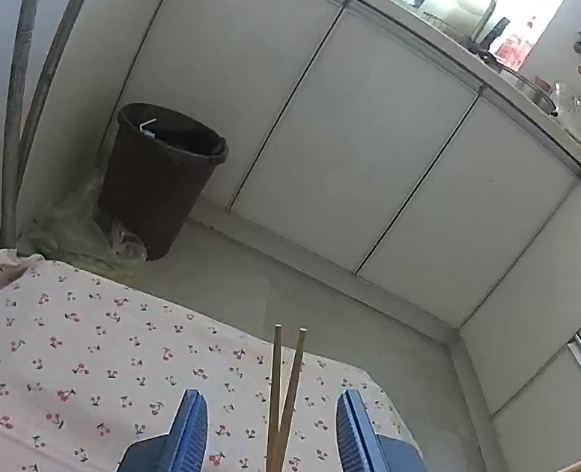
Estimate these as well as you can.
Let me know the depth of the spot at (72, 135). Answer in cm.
92.1 centimeters

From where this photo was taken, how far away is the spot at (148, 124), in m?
1.032 meters

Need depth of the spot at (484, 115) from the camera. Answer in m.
1.104 meters

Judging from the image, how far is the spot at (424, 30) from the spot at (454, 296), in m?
0.780 meters

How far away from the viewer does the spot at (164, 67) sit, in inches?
42.7 inches

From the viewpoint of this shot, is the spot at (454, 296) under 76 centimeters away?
nope

